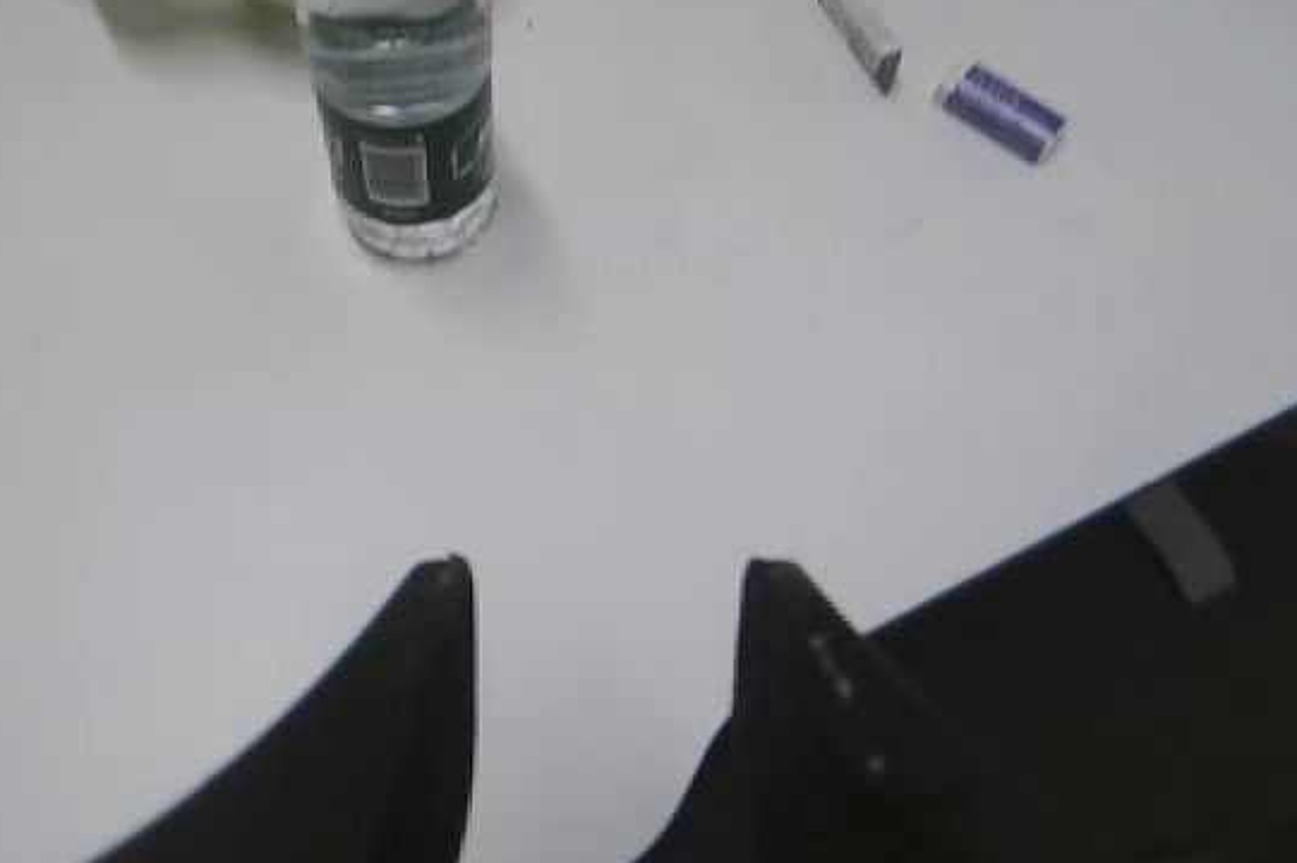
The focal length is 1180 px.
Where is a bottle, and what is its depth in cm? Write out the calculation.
Pixel: (394, 5)
Edge pixels: (304, 29), (491, 24)
Span in the image = √((491 − 304)² + (29 − 24)²) = 187 px
Actual span ≈ 5.5 cm
Distance from the camera = focal length × actual span / span in the image = 1180 × 5.5 / 187 = 34.7 cm
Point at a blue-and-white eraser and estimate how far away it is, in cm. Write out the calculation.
Pixel: (974, 94)
Edge pixels: (947, 77), (1057, 145)
Span in the image = √((1057 − 947)² + (145 − 77)²) = 129 px
Actual span ≈ 5.5 cm
Distance from the camera = focal length × actual span / span in the image = 1180 × 5.5 / 129 = 50.3 cm
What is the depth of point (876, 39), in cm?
48.1
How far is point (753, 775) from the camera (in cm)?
10.8
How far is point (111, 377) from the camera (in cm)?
40.5
